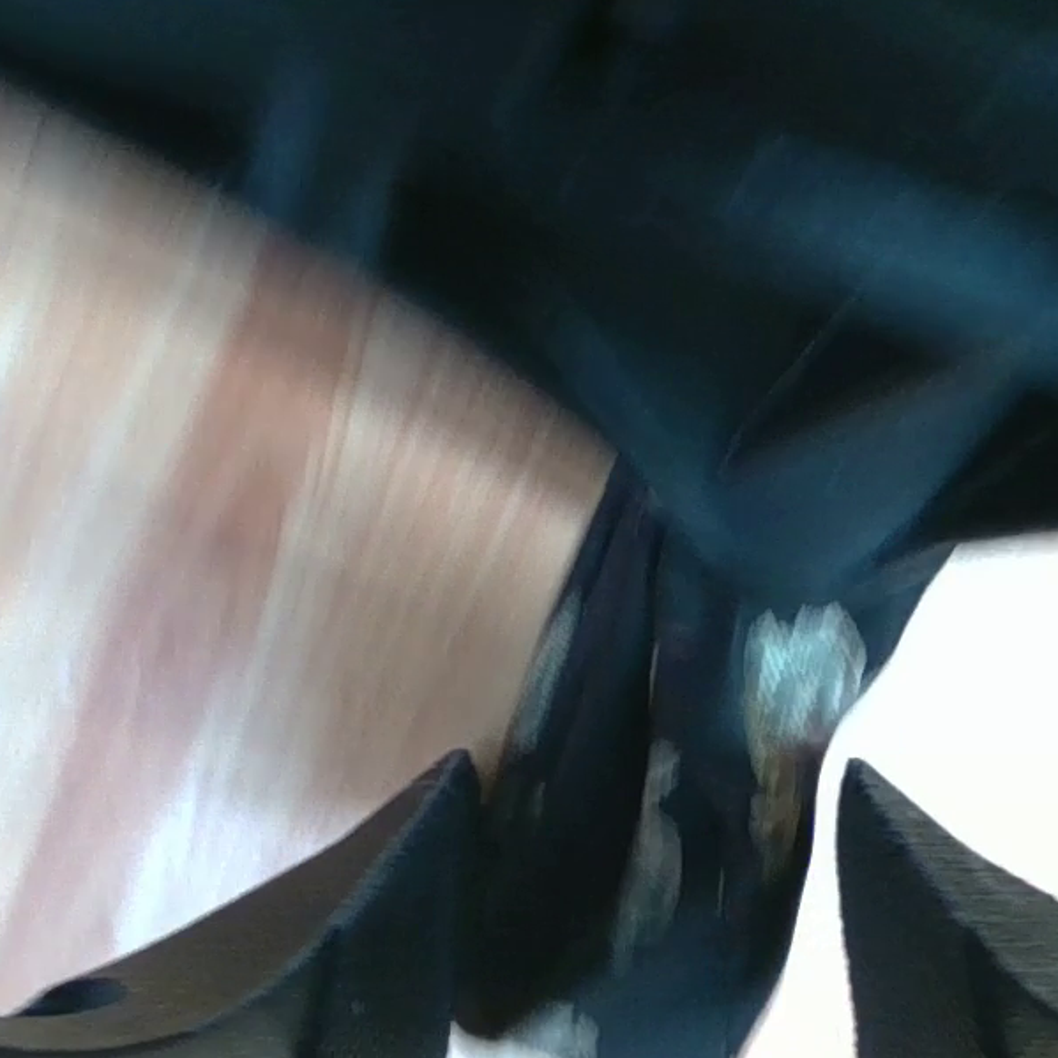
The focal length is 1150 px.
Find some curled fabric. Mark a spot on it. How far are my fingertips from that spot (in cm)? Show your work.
Where the fingertips would meet: at (655, 785), depth: about 14.9 cm
Curled fabric: at (695, 686), depth: about 13.5 cm
Ahead = object depth - fingertip depth = 13.5 - 14.9 = -1.4 cm
Right of the fingertips: about 0.5 cm
Down from the fingertips: about -1.3 cm
Straight-line distance = sqrt(ahead^2 + right^2 + down^2) = sqrt((-1.4)^2 + 0.5^2 + (-1.3)^2) = 2.0 cm
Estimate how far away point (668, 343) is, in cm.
9.7
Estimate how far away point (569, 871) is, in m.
0.143
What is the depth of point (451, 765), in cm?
14.2
